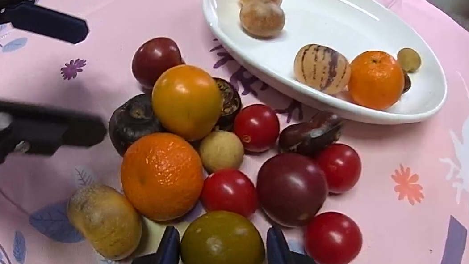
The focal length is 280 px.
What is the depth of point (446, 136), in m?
0.203
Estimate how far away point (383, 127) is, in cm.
20.0
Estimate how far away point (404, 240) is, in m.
0.152
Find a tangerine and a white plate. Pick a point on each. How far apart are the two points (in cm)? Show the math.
Tangerine: pixel (162, 169), depth: about 12.7 cm
White plate: pixel (328, 14), depth: about 28.1 cm
Difference in the image plane: about 24.1 cm
Depth difference = 28.1 - 12.7 = 15.4 cm
Total distance = sqrt(difference in the image plane^2 + depth difference^2) = sqrt(24.1^2 + 15.4^2) = 28.6 cm
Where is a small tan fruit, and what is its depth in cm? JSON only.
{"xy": [98, 210], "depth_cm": 11.5}
